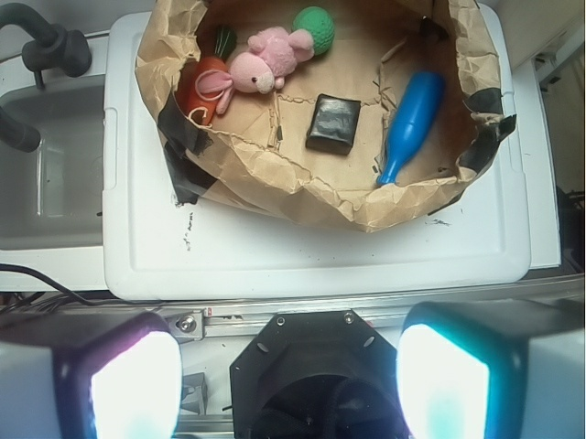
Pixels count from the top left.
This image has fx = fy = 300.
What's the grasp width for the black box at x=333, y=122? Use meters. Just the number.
0.040
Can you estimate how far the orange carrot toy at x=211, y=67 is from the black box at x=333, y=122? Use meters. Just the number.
0.120
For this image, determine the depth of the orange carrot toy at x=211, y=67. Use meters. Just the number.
0.267
